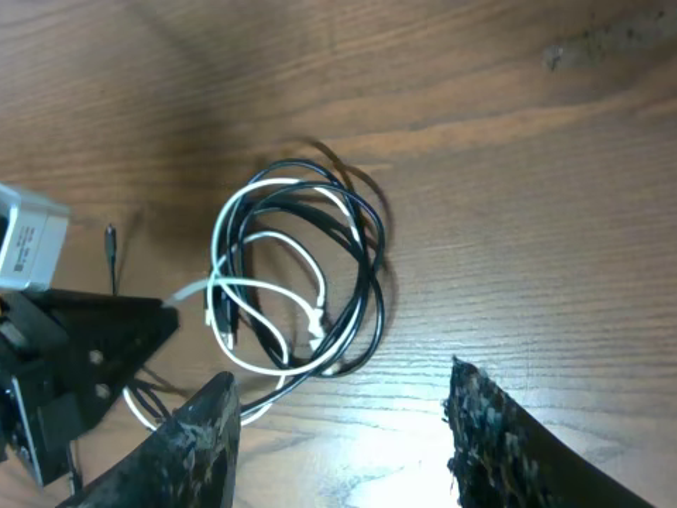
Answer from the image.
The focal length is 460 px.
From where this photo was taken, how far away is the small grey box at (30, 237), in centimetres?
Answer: 19.6 centimetres
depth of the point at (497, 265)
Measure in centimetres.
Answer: 27.9 centimetres
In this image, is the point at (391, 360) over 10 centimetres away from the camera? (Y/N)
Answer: Y
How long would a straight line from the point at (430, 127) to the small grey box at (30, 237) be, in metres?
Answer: 0.227 metres
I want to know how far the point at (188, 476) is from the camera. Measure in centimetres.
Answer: 6.6 centimetres
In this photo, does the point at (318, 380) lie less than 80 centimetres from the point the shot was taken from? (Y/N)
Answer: Y
